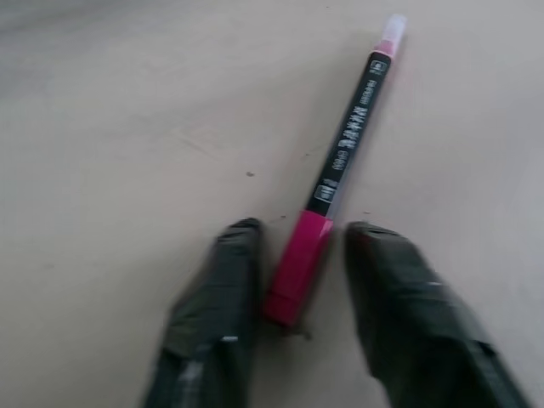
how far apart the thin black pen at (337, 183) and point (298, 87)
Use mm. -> 45 mm
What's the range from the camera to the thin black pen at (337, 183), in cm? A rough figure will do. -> 10 cm
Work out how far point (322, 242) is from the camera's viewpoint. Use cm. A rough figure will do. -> 9 cm
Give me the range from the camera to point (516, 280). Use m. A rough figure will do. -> 0.09 m
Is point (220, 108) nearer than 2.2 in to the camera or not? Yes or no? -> No
